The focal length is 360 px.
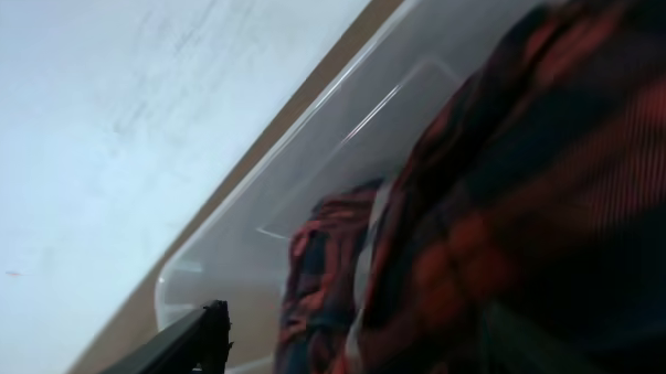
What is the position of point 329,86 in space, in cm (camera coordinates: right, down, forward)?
(-0.2, -6.6, 23.7)

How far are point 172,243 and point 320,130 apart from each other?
1.438 feet

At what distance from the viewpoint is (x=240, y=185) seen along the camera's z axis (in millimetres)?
271

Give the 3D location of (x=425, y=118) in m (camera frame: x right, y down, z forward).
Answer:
(0.073, -0.054, 0.281)

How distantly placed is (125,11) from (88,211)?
10.85 inches

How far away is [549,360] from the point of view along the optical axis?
0.061m

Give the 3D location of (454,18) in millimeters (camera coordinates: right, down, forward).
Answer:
(78, -108, 226)

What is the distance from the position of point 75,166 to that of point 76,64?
0.131 m

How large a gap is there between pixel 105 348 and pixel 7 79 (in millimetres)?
527

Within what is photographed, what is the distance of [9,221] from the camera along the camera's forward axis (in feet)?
1.449

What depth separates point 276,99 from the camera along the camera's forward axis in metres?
0.470

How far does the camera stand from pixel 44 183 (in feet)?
1.389

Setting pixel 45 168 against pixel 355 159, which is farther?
pixel 45 168

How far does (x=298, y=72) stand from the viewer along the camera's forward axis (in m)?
0.455

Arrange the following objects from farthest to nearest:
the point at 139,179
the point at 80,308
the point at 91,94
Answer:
the point at 80,308 > the point at 139,179 > the point at 91,94

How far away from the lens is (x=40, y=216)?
45.4 centimetres

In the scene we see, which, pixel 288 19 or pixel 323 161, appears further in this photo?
pixel 288 19

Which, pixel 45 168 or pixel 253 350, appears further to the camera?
pixel 45 168

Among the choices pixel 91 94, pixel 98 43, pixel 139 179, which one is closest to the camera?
pixel 98 43

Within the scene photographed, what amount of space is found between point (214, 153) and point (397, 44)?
0.338 meters

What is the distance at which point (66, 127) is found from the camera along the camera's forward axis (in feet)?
1.266

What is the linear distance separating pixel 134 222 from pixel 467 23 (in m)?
0.500

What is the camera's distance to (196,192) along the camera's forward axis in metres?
0.530
